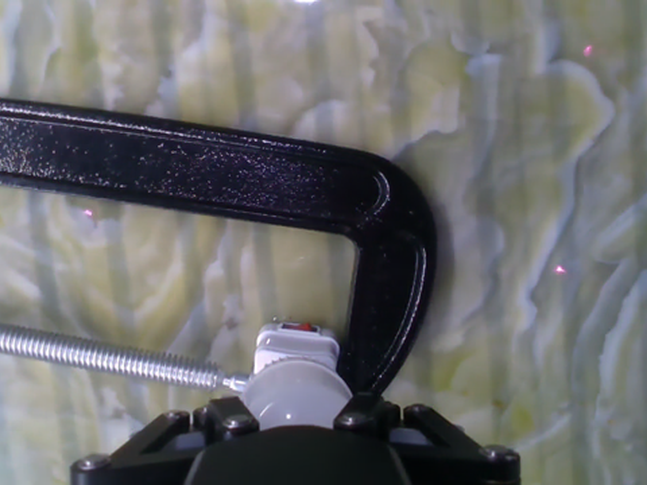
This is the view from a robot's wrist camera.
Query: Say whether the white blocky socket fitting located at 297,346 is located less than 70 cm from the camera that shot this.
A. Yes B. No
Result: A. Yes
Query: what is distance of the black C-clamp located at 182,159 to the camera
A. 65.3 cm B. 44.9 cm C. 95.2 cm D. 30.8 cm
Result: D. 30.8 cm
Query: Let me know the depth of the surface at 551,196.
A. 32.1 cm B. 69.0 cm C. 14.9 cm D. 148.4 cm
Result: A. 32.1 cm
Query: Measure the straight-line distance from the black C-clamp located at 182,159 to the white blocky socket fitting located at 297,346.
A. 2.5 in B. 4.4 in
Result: B. 4.4 in
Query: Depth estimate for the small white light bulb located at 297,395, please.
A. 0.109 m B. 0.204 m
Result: B. 0.204 m
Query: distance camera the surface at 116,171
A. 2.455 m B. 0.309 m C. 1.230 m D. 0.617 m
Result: B. 0.309 m
